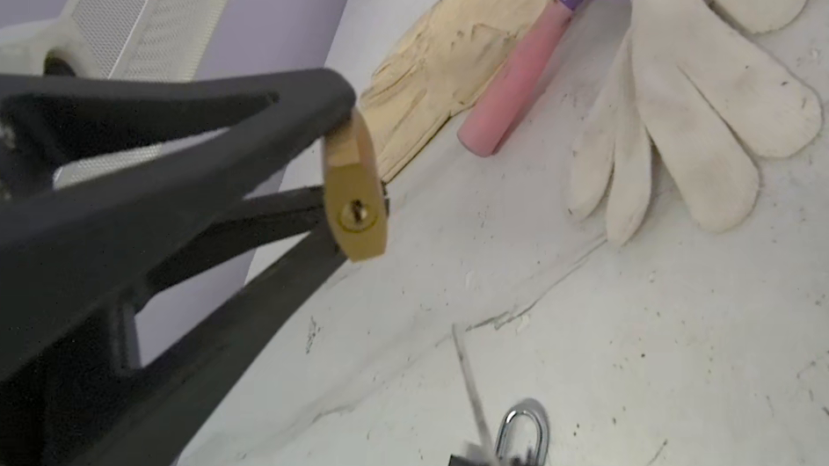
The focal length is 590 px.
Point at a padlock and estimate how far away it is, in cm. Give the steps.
Position in the image: (356, 188)
Opposite edges: (338, 130), (368, 260)
Apparent span = sqrt((368 - 338)**2 + (260 - 130)**2) = 133 px
Physical span ~ 2.6 cm
Distance = focal length * physical span / apparent span = 590 * 2.6 / 133 = 11.5 cm
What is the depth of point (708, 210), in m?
0.25
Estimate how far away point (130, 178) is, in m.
0.10
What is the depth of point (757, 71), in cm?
25.7
